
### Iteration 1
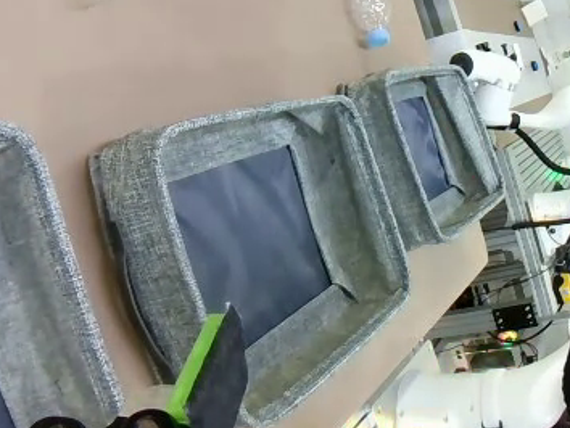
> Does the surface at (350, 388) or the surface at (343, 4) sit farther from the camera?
the surface at (343, 4)
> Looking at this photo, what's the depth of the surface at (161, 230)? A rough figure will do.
37 cm

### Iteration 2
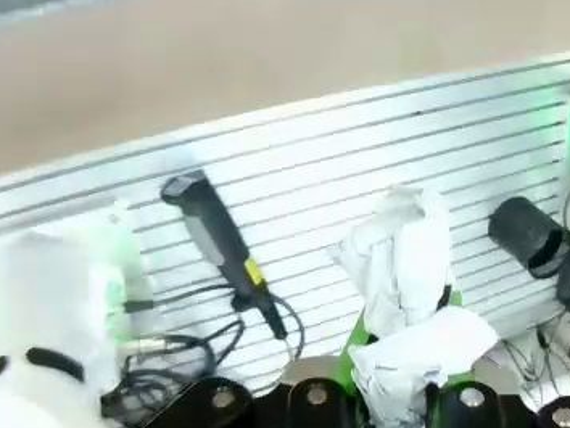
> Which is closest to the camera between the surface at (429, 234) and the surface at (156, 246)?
the surface at (429, 234)
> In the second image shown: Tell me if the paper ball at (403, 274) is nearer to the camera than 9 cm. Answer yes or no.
no
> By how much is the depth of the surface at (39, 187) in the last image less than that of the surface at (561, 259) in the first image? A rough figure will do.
137 cm

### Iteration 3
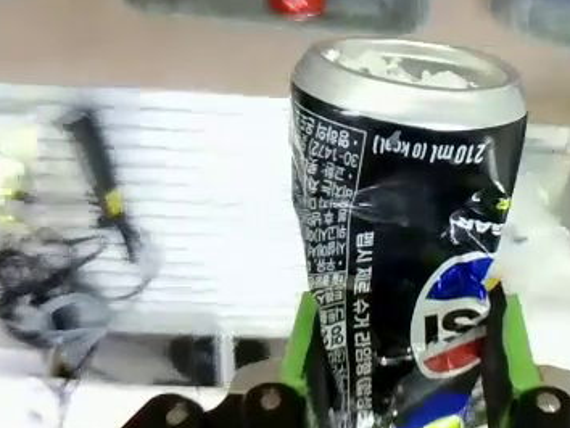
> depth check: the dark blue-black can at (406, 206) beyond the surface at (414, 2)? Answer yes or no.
no
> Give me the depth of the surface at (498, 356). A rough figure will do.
12 cm
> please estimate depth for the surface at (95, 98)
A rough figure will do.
76 cm
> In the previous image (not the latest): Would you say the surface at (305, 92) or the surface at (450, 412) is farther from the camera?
the surface at (305, 92)
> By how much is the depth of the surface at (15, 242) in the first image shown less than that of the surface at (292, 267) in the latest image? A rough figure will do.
63 cm
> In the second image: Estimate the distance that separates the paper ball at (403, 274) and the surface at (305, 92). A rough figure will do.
37 cm
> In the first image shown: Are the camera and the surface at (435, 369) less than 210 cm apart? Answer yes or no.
yes
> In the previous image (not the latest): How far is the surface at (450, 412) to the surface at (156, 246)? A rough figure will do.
58 cm
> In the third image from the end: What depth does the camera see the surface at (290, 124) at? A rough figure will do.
60 cm
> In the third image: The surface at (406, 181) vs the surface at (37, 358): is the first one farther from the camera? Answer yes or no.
no
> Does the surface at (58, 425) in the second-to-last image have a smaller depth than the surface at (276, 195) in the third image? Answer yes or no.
yes
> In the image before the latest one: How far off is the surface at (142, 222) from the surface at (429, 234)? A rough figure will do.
55 cm
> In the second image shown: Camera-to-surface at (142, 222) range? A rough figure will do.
64 cm
